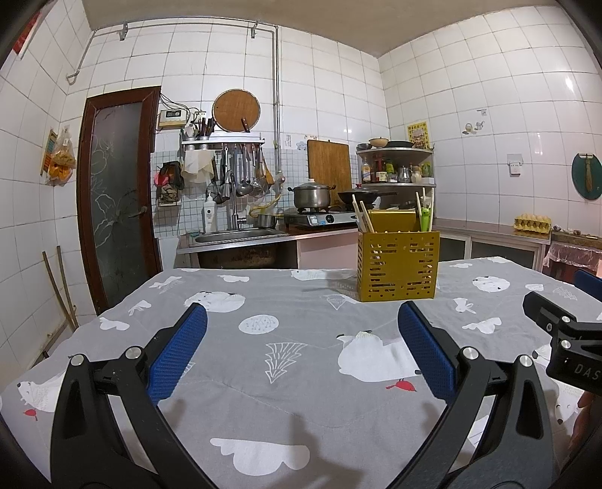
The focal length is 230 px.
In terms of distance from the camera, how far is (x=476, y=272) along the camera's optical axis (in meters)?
0.47

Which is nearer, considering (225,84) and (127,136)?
(127,136)

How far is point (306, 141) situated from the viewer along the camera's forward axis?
183.0cm

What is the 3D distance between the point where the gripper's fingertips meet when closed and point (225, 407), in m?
0.15

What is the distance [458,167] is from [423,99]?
0.80 meters

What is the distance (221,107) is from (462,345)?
72.25 inches

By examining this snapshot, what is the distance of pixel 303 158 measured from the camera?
1.83 m

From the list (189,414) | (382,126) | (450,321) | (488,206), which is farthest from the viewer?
(382,126)

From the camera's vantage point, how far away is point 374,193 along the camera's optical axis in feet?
5.29

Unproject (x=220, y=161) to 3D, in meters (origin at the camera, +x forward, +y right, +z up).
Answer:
(1.487, -0.556, 0.542)

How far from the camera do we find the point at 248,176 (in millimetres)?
1596

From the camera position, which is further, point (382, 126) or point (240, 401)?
point (382, 126)

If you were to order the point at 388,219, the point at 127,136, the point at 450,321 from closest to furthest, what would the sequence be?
the point at 450,321
the point at 388,219
the point at 127,136

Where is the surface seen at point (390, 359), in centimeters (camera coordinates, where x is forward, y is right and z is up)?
(23.8, 10.7, -14.4)

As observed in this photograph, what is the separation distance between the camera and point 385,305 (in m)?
0.38

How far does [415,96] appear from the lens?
185.2cm

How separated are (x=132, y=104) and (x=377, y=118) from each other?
2.33 meters

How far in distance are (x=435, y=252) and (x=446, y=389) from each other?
15.27 inches

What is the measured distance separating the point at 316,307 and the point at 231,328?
152mm

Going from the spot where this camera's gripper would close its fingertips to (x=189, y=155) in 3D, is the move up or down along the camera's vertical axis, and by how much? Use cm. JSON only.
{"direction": "up", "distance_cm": 56.3}

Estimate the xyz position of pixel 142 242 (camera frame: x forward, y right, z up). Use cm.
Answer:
(136.1, -111.2, -2.2)

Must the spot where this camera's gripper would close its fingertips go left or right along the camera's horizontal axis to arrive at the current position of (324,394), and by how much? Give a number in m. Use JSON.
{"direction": "right", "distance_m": 0.024}

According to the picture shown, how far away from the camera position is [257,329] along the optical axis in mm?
327

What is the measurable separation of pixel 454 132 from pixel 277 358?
2238 mm

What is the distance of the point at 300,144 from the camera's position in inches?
71.07

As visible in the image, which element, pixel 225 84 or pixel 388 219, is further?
pixel 225 84

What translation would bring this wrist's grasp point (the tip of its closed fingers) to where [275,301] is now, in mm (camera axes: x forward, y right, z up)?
(292, -48, -81)
